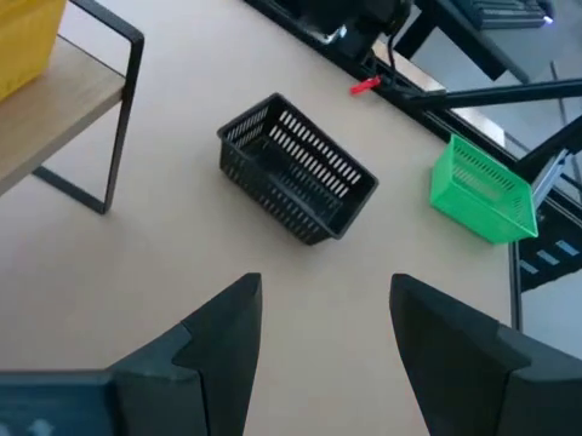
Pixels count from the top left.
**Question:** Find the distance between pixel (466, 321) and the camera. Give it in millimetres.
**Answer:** about 75 mm

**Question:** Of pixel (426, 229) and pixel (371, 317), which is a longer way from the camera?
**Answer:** pixel (426, 229)

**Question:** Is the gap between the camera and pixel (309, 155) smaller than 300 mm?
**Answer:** no

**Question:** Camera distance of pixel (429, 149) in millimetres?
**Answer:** about 639 mm

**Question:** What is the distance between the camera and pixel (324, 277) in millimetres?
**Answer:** about 416 mm

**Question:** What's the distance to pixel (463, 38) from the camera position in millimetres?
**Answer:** about 913 mm

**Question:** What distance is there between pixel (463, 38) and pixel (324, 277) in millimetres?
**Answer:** about 785 mm

